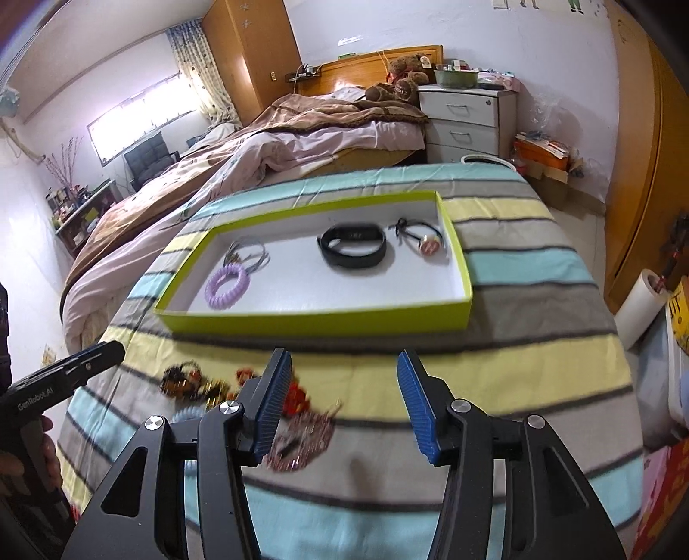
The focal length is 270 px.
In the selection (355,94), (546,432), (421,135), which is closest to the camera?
(546,432)

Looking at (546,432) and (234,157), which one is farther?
(234,157)

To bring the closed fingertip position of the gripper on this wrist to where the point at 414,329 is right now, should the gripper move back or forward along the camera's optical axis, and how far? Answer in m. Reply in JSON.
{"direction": "forward", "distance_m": 0.045}

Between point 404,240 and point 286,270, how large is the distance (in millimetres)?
120

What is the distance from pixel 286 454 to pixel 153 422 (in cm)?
10.2

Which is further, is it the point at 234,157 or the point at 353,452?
the point at 234,157

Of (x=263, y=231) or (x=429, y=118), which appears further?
(x=429, y=118)

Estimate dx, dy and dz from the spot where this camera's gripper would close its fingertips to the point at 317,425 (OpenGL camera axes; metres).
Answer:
(-0.016, -0.048, -0.020)

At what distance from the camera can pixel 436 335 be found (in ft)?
0.580

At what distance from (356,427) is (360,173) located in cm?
36.4

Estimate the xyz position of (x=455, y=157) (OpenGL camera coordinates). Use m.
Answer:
(0.549, 0.638, -1.092)

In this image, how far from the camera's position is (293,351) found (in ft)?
0.637

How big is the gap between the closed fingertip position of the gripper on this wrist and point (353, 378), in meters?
0.046

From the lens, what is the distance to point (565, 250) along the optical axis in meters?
0.193

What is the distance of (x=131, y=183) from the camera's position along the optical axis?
1802 mm

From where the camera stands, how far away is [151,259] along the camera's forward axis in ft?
1.923

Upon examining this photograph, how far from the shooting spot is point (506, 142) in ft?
3.072

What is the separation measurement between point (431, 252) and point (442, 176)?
18.1cm

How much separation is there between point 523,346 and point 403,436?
4.01 inches

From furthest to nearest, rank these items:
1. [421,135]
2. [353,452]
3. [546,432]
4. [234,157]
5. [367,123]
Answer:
[421,135]
[367,123]
[234,157]
[353,452]
[546,432]

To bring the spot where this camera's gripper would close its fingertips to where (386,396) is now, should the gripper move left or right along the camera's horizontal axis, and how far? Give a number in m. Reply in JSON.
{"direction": "right", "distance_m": 0.027}

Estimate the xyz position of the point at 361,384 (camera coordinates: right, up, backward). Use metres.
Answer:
(0.013, -0.062, -0.165)

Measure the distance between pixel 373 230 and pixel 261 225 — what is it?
14.2 cm

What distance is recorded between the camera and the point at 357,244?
26.3 centimetres

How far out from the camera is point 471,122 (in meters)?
0.893

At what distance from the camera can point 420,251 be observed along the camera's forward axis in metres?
0.236

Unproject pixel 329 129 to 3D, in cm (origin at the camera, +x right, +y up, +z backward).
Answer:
(-5.3, 64.5, -93.5)
